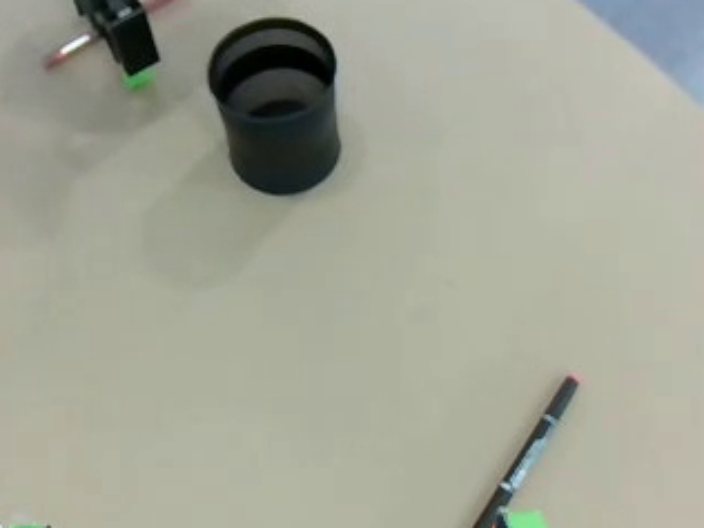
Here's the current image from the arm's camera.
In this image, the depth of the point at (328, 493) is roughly 19.5 inches.
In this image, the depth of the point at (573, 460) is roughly 19.7 inches.
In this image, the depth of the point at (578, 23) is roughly 25.1 inches.
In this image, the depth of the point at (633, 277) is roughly 21.7 inches.
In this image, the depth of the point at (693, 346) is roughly 20.8 inches.
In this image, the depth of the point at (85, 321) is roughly 21.3 inches.
